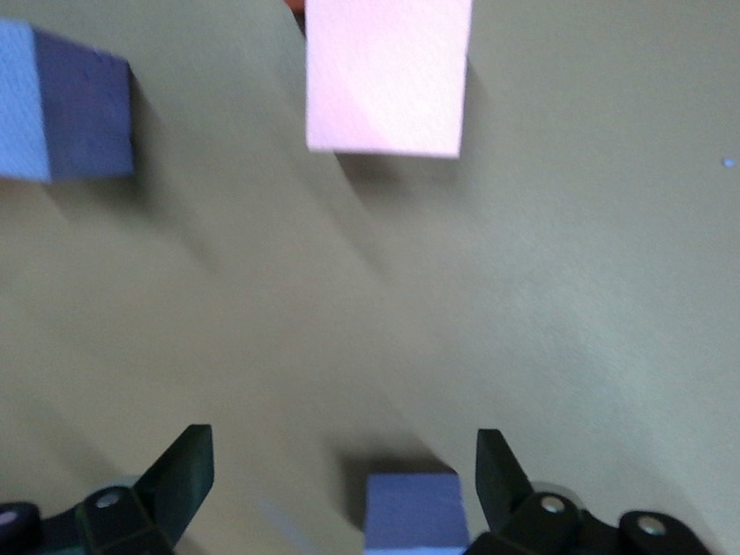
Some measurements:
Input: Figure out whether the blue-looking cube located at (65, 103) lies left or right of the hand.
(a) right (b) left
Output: (b) left
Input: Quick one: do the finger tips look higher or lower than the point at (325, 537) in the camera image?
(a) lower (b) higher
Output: (b) higher
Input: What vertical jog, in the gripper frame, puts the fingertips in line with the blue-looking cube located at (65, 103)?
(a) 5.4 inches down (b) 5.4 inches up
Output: (b) 5.4 inches up
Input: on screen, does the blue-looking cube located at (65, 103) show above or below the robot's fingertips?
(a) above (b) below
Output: (a) above
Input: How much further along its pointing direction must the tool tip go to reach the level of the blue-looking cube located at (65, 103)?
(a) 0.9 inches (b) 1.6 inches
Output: (b) 1.6 inches
